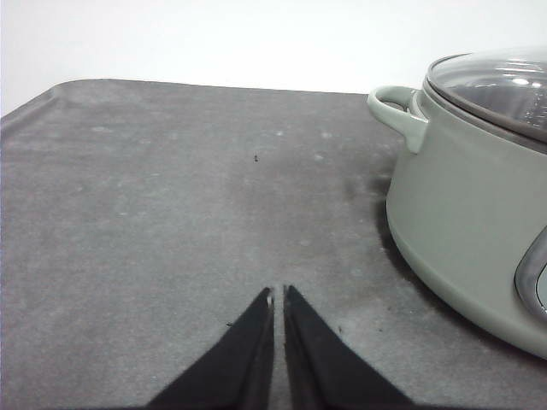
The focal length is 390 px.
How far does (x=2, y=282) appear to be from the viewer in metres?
0.281

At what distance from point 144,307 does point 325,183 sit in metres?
0.236

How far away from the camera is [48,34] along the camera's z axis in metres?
0.660

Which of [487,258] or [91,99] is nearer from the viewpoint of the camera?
[487,258]

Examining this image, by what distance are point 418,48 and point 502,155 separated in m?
0.559

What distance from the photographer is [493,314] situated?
9.18 inches

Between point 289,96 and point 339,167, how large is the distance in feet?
0.897

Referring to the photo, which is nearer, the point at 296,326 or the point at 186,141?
the point at 296,326

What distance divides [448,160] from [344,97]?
492 mm

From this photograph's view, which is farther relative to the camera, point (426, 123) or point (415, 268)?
point (415, 268)

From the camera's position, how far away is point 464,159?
22.7 cm

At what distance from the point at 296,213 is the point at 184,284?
134 millimetres

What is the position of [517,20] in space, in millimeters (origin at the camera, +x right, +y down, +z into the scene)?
(399, -316, 665)

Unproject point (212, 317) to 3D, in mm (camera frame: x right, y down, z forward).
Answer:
(-49, 77, 265)

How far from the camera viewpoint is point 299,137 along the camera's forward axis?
0.538 meters

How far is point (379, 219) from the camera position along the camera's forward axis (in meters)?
0.376

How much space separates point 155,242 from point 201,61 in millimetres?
464

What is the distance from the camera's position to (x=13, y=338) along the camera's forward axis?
242mm

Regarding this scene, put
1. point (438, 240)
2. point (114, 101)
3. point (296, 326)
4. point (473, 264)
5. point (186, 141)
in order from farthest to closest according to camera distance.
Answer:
point (114, 101)
point (186, 141)
point (438, 240)
point (473, 264)
point (296, 326)

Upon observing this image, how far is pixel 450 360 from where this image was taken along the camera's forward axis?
24.6cm

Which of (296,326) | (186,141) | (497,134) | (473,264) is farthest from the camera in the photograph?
(186,141)

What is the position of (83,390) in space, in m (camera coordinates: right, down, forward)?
(-0.112, 0.104, 0.217)

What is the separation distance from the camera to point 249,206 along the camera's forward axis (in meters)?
0.384
